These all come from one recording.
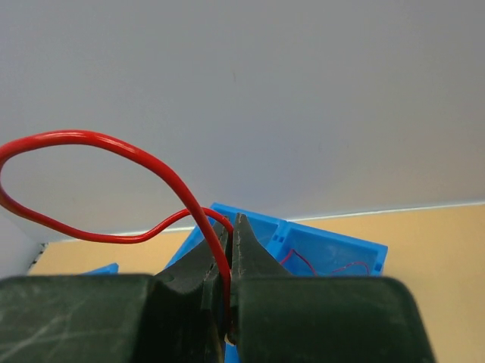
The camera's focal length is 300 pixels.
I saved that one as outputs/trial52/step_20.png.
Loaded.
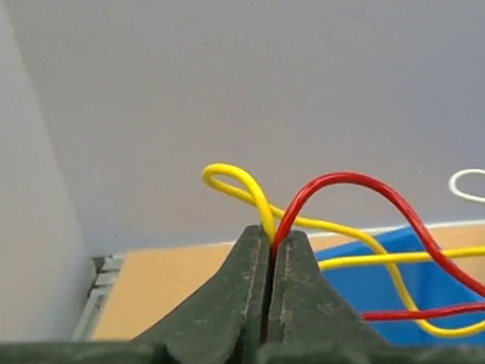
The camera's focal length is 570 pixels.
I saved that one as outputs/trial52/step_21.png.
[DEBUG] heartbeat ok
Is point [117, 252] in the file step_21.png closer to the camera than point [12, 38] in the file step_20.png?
No
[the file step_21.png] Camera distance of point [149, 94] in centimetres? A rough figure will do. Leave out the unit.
65
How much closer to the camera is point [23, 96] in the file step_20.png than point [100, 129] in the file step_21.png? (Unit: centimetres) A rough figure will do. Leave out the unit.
18
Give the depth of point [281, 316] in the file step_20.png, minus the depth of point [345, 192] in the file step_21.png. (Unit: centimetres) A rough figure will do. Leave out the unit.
-67
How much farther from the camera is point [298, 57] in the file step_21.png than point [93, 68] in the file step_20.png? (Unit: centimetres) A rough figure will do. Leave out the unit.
17
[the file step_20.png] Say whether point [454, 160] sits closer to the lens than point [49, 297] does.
No
